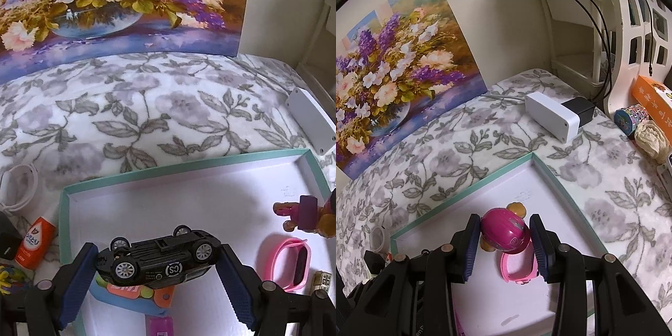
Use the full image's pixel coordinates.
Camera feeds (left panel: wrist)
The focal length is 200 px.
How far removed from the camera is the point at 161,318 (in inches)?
4.94

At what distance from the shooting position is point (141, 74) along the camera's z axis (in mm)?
288

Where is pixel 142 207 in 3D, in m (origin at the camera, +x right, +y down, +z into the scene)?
(-0.024, 0.037, 0.183)

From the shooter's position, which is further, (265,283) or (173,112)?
(173,112)

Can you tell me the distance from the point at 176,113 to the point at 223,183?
111 millimetres

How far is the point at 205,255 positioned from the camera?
9.8cm

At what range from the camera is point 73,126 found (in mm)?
232

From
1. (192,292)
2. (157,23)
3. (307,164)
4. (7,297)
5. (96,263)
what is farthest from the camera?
(157,23)

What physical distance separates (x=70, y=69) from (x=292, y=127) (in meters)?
0.399

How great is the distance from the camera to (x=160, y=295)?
0.414 ft

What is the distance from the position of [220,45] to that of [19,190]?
1.395ft

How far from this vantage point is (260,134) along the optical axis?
0.820ft

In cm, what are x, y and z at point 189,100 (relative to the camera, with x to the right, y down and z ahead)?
(3.0, -9.6, 26.8)

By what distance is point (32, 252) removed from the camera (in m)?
0.136

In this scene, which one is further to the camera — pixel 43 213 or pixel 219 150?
pixel 219 150

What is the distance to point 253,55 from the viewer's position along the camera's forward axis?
414mm

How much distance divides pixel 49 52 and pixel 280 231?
47.2cm
